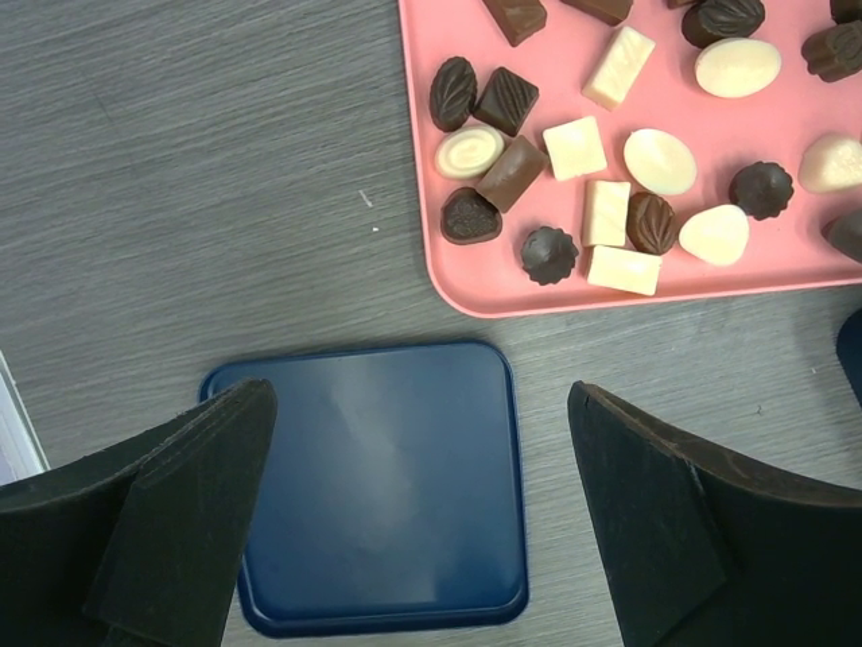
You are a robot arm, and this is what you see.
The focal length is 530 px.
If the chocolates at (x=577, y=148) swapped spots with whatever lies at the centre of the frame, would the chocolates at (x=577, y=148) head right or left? left
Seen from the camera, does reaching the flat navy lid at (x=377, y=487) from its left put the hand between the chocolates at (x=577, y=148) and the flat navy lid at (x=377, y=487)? no
